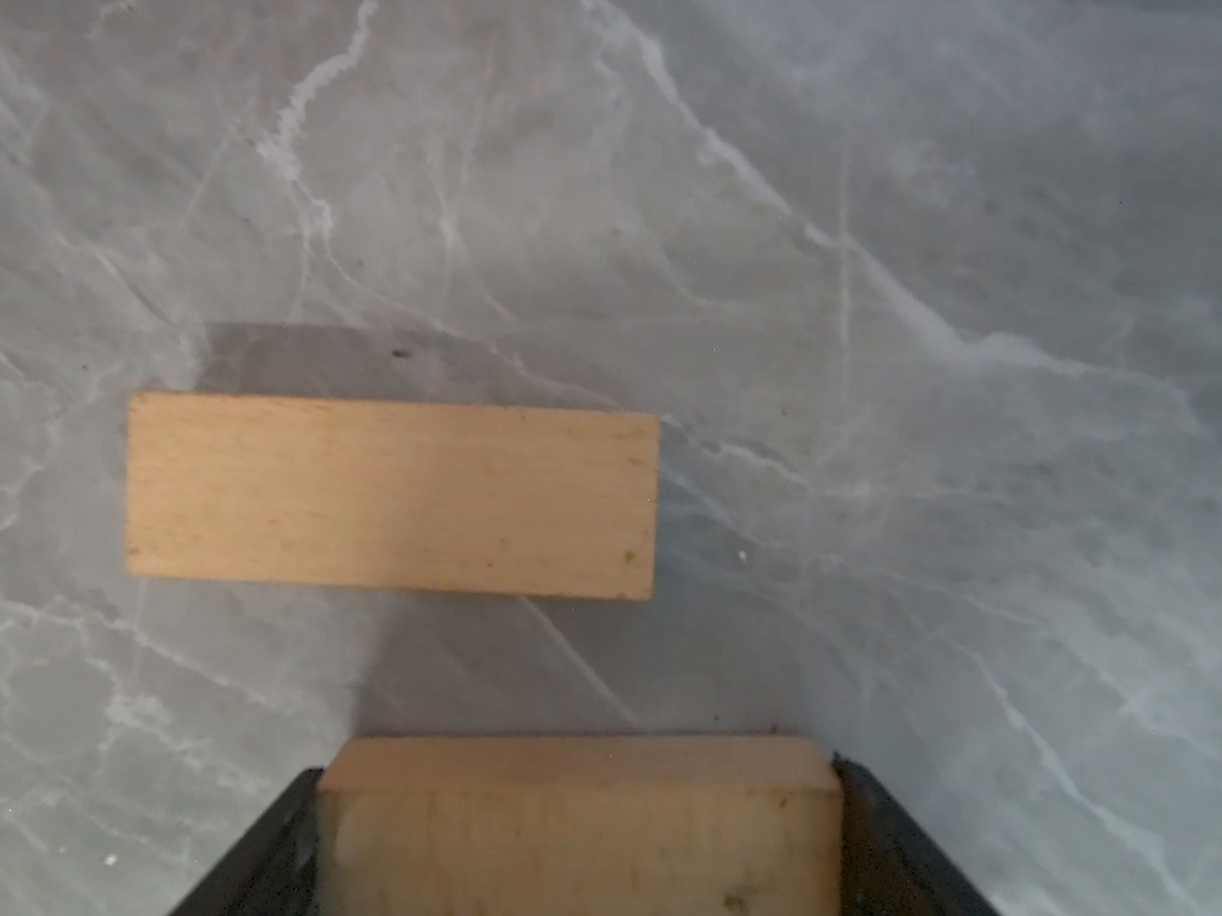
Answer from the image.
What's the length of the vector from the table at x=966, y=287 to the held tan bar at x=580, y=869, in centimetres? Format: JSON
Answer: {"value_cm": 10.2}
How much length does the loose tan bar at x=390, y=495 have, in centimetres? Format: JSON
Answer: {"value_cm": 7.4}
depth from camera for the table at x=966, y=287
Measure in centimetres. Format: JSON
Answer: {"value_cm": 10.1}
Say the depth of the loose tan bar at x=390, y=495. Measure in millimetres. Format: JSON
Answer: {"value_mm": 88}
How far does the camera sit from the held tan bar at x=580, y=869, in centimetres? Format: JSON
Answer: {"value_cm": 8.7}
